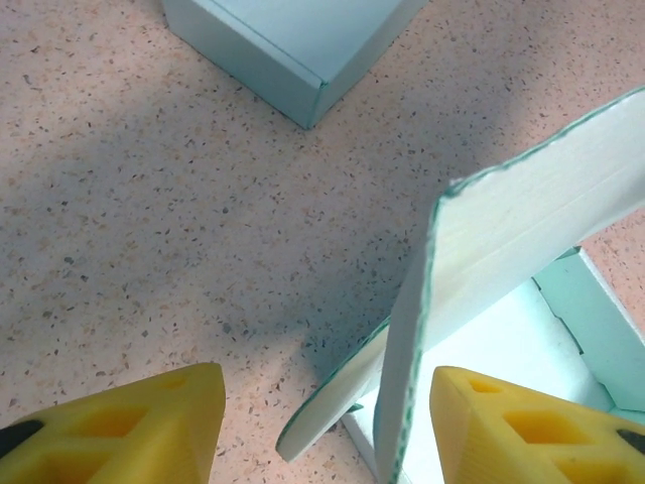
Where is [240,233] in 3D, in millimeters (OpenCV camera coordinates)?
(-45, -4, 213)

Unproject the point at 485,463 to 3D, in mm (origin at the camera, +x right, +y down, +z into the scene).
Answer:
(27, 36, 64)

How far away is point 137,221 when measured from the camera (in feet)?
0.67

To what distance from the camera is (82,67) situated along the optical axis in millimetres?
217

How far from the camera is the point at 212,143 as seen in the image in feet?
0.73

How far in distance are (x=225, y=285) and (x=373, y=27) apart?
0.16 meters

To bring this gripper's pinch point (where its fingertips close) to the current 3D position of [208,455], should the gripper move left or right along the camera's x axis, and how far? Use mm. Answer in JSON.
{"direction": "left", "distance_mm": 26}

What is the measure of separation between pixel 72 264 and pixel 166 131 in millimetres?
86

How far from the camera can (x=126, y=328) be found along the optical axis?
0.19 m

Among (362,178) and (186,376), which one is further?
(362,178)

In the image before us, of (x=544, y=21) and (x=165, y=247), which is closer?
(x=165, y=247)

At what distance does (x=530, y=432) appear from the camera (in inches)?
2.79

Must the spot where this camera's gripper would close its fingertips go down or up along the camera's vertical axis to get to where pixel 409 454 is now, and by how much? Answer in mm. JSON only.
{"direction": "down", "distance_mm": 76}

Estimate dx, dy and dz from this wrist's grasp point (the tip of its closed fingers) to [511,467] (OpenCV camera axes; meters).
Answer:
(0.026, -0.002, -0.038)

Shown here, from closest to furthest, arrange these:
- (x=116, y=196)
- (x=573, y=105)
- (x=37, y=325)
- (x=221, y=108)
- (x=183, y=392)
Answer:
(x=183, y=392)
(x=37, y=325)
(x=116, y=196)
(x=221, y=108)
(x=573, y=105)

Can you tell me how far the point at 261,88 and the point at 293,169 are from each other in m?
0.05

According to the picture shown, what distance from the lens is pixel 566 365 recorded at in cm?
23.4

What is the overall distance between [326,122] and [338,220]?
0.06m

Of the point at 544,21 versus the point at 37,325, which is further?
the point at 544,21

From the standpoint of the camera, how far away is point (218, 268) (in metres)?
0.21

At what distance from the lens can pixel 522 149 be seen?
0.884 ft

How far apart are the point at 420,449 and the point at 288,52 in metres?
0.22

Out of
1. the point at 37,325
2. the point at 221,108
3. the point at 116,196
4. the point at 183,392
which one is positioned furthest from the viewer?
the point at 221,108

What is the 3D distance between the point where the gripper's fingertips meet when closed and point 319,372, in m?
0.12

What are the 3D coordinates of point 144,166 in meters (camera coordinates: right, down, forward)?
(-0.096, -0.040, 0.211)

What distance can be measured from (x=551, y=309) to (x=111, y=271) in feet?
0.83

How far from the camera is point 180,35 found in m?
0.23
